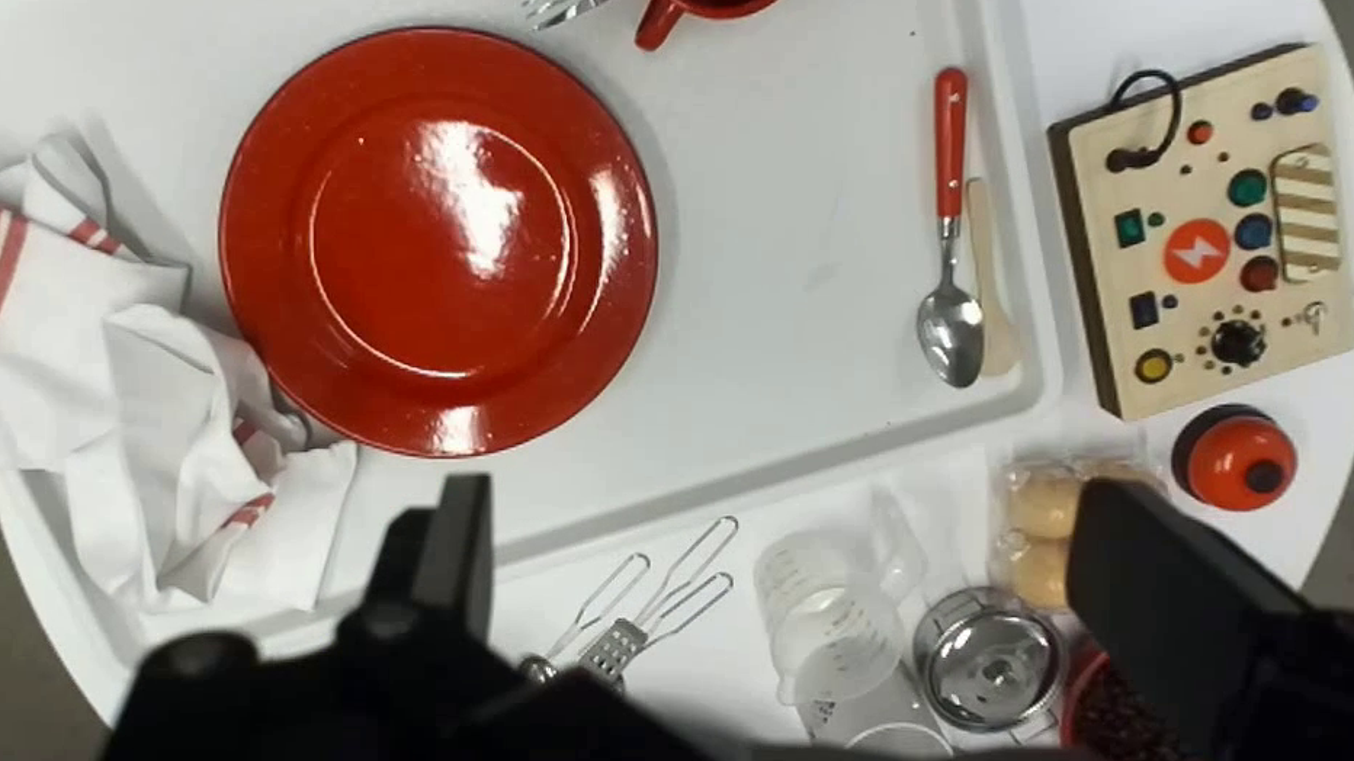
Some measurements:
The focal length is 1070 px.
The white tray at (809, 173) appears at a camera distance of 63.6 cm.
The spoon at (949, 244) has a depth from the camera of 64.7 cm.
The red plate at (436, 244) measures 25.4 cm across.
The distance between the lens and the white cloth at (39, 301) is 60.6 cm.
